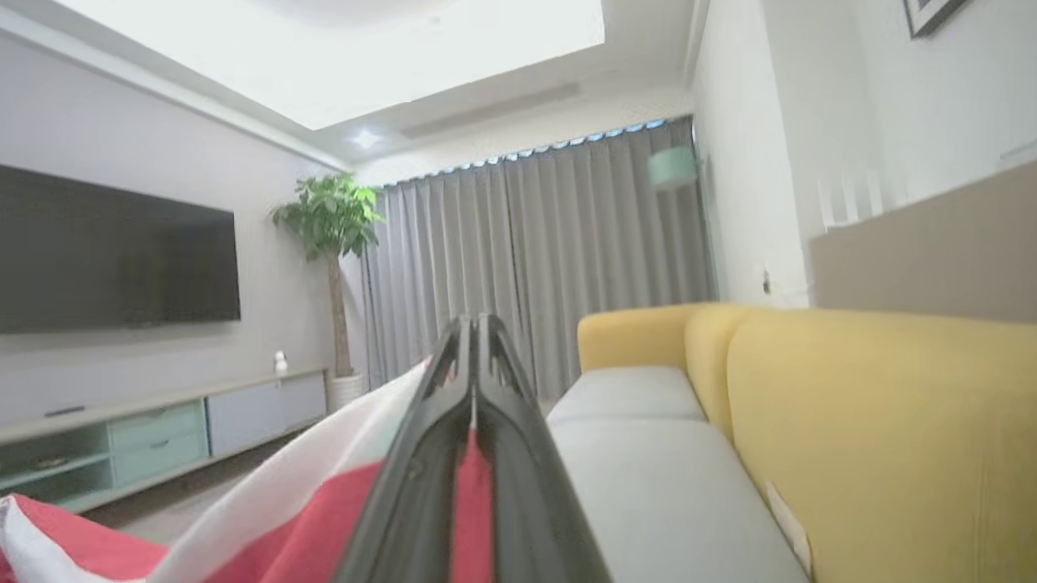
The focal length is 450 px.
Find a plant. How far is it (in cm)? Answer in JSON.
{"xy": [332, 216], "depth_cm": 353.9}
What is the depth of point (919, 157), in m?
1.233
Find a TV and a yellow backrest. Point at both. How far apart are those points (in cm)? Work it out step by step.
TV: at (115, 258), depth ≈ 227.0 cm
Yellow backrest: at (897, 405), depth ≈ 45.3 cm
Offset across the image ≈ 227.2 cm
Depth offset = 227.0 - 45.3 = 181.7 cm
Straight-line distance = √(offset across the image² + depth offset²) = √(227.2² + 181.7²) = 290.9 cm
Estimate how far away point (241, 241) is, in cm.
314.9
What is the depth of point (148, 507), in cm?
214.4
